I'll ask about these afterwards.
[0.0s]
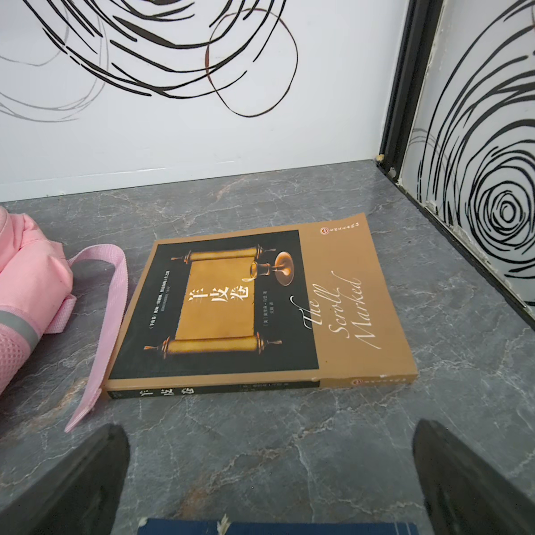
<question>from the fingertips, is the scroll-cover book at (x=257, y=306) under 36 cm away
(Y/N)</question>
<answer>Y</answer>
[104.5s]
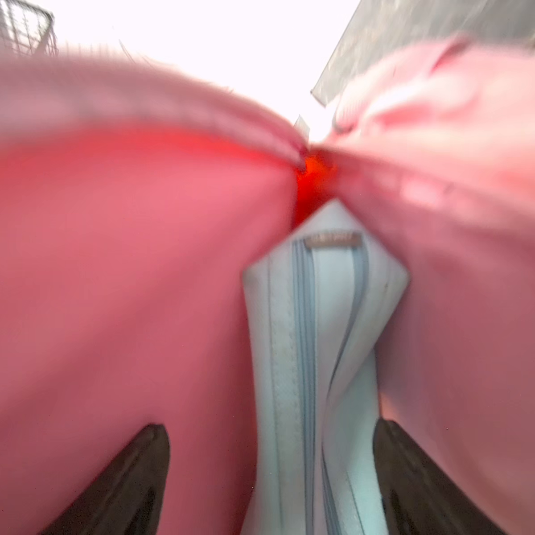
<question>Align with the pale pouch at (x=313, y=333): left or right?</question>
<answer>right</answer>
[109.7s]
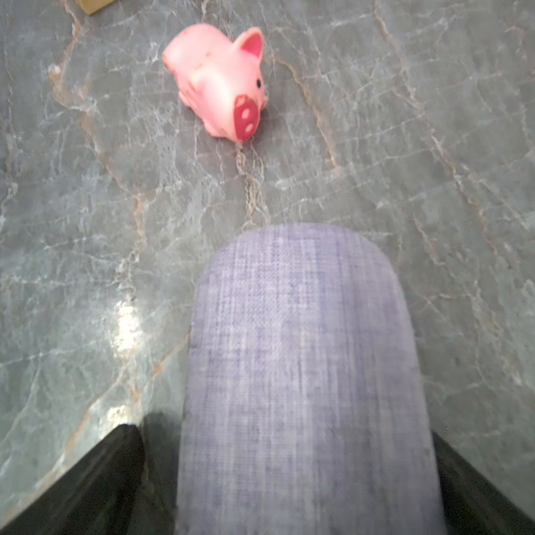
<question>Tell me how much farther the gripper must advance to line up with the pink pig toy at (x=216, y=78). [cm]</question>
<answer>6.0</answer>
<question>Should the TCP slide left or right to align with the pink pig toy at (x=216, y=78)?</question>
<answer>left</answer>
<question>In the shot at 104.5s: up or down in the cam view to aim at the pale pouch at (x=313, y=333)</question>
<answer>up</answer>
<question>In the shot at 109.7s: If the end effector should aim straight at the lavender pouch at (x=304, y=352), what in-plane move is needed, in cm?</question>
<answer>1.0 to the right / 3.7 up</answer>
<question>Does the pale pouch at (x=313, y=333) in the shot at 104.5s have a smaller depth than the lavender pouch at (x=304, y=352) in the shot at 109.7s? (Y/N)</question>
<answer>N</answer>
